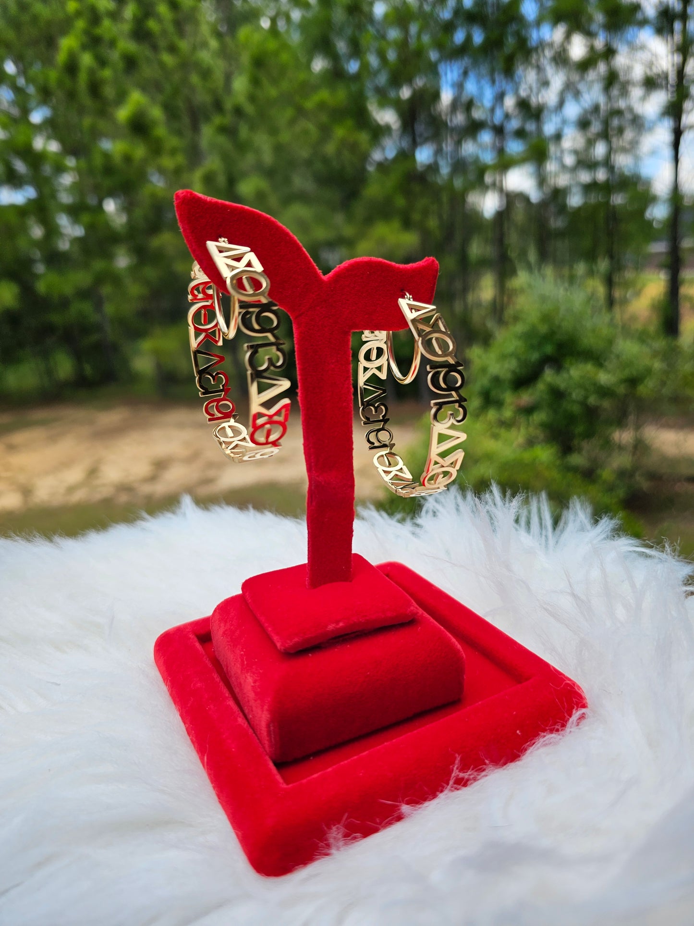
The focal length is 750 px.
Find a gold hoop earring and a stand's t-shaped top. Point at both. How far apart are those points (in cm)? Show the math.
Gold hoop earring: pixel (254, 354), depth ≈ 15.5 cm
Stand's t-shaped top: pixel (314, 351), depth ≈ 16.8 cm
Gap across the image ≈ 1.2 cm
Depth gap = 16.8 - 15.5 = 1.3 cm
Distance = √(gap across the image² + depth gap²) = √(1.2² + 1.3²) = 1.8 cm
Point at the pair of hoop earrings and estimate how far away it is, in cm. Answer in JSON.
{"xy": [274, 385], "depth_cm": 15.9}
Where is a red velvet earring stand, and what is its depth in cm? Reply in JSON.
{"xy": [340, 621], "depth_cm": 17.0}
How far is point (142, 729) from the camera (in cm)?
17.0
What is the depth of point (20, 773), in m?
0.159
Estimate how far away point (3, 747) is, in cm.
16.8
